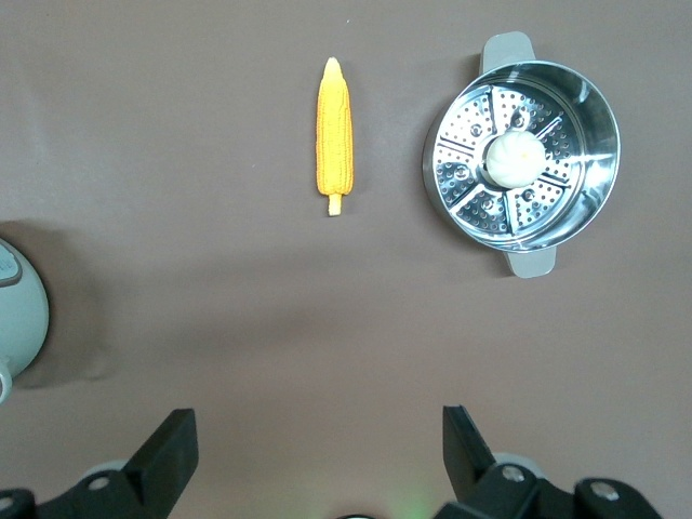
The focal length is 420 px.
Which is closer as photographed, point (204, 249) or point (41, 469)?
point (204, 249)

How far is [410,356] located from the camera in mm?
646

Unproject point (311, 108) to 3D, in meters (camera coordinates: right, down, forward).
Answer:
(-0.052, -0.214, 0.587)

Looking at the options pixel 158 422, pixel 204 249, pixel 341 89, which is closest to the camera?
pixel 341 89

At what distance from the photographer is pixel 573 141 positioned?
581mm

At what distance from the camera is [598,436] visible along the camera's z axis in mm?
670

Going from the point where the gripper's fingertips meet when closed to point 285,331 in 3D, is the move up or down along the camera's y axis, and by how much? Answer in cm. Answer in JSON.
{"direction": "down", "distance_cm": 4.7}

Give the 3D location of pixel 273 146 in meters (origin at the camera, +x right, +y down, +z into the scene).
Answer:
(-0.107, -0.163, 0.594)

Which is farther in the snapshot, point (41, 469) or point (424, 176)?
point (41, 469)

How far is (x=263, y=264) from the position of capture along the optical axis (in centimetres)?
62.1

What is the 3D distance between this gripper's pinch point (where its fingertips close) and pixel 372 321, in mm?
476

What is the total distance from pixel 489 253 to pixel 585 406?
0.980 ft

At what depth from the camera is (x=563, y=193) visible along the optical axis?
59.7cm

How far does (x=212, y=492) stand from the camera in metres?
0.683

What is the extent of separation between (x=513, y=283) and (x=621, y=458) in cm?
35.4

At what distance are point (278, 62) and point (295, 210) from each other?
205 millimetres

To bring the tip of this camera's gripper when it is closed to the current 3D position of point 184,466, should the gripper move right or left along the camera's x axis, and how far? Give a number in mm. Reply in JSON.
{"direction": "left", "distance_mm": 44}

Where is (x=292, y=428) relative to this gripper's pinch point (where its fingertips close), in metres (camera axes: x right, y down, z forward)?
(-0.079, 0.207, 0.500)

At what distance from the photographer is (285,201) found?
60.6 centimetres

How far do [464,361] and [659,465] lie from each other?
37.5cm

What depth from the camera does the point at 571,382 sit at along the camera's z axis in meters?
0.655

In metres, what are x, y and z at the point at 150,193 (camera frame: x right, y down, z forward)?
(-0.287, -0.099, 0.603)

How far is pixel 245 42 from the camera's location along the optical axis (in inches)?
22.49

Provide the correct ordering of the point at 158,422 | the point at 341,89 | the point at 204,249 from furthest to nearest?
the point at 158,422 → the point at 204,249 → the point at 341,89

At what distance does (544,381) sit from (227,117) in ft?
2.041

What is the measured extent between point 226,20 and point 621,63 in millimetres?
549

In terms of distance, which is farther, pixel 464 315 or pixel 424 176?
pixel 464 315
